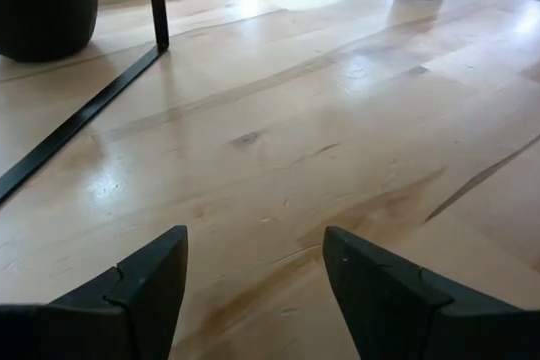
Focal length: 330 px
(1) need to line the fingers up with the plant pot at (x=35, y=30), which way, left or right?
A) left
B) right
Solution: A) left
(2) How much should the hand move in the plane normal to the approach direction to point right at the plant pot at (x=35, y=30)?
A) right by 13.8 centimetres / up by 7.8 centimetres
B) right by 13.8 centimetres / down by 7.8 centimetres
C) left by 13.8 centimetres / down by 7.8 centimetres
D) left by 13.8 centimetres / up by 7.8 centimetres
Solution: D) left by 13.8 centimetres / up by 7.8 centimetres
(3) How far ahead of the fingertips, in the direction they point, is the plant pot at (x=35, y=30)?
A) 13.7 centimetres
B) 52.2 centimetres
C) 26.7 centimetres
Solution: A) 13.7 centimetres
